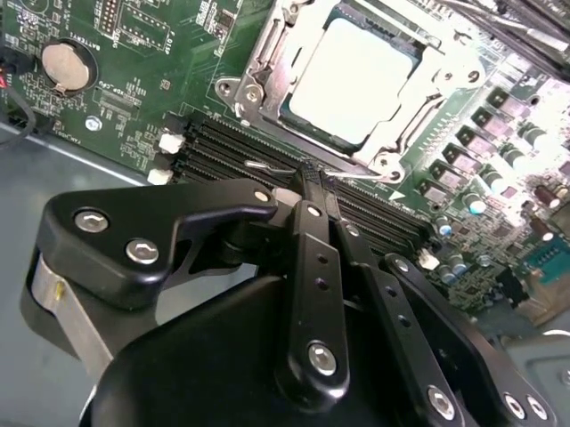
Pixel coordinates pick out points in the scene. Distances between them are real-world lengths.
Q: Say how far the spot at pixel (130, 136) is from the spot at pixel (549, 390). Round it.
A: 23 centimeters
Q: By how much does the camera's distance to the spot at pixel (130, 136) exceed its distance to the spot at pixel (255, 258)? Round it.
A: 6 centimeters
Q: Looking at this photo, what's the depth of the spot at pixel (566, 141)? Round it.
A: 17 centimeters
Q: how far past the spot at pixel (279, 278) is the spot at pixel (321, 158), depth-wise
Round it.
A: 9 centimeters
Q: Quick one: depth of the spot at pixel (549, 390)? Round it.
A: 16 centimeters
Q: Camera-to-spot at pixel (284, 213) range? Round it.
A: 12 centimeters
Q: How far from the spot at pixel (284, 213) is the spot at pixel (279, 278)? Round it.
A: 3 centimeters
